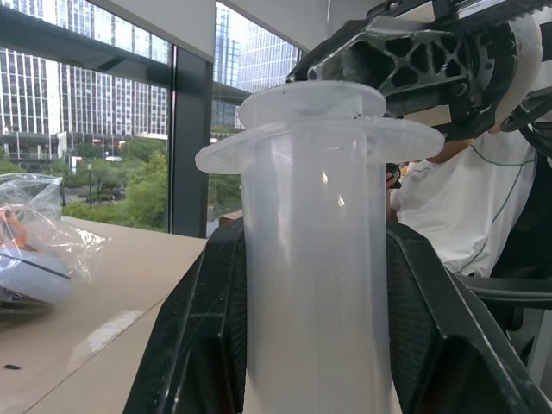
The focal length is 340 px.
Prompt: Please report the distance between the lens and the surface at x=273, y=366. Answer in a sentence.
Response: The surface at x=273, y=366 appears at a camera distance of 7.8 cm.

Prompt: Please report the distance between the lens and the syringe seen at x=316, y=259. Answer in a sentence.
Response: The syringe seen at x=316, y=259 appears at a camera distance of 7.3 cm.

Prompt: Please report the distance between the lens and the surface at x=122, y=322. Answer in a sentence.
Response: The surface at x=122, y=322 appears at a camera distance of 35.2 cm.

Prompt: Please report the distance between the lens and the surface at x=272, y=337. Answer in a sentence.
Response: The surface at x=272, y=337 appears at a camera distance of 7.7 cm.

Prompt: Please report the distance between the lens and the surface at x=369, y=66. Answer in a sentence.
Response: The surface at x=369, y=66 appears at a camera distance of 10.4 cm.

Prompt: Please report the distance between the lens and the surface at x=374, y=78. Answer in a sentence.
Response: The surface at x=374, y=78 appears at a camera distance of 10.5 cm.

